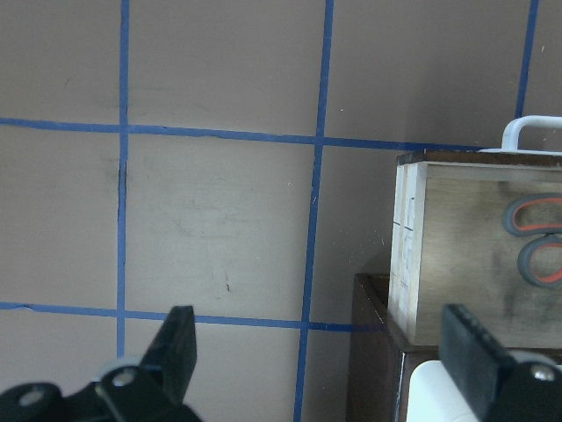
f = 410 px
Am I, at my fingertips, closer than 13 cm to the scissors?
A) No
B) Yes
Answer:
A)
